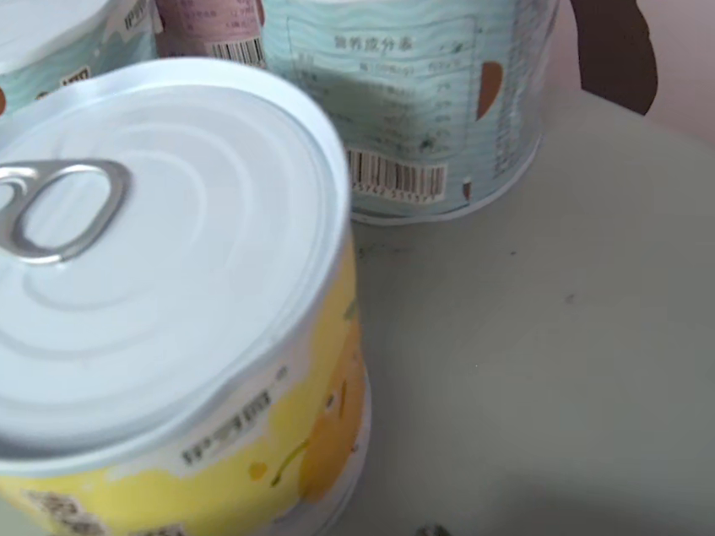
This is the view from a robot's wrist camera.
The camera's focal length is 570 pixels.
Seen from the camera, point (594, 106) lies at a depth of 18 cm.
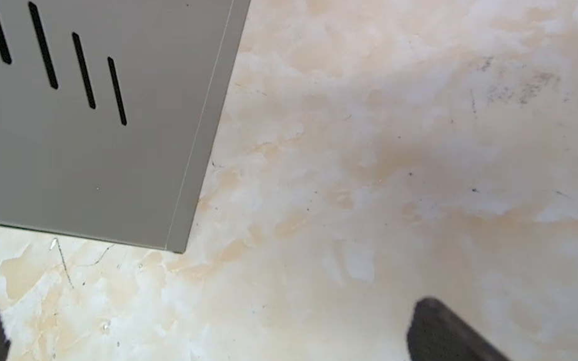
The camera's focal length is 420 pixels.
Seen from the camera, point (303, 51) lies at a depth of 24 cm.
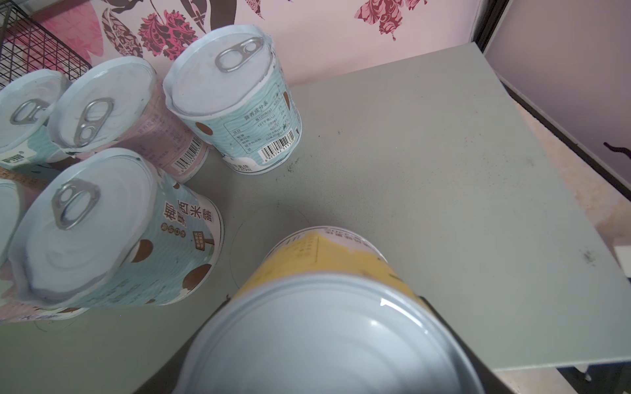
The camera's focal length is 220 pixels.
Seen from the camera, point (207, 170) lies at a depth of 18 cm.
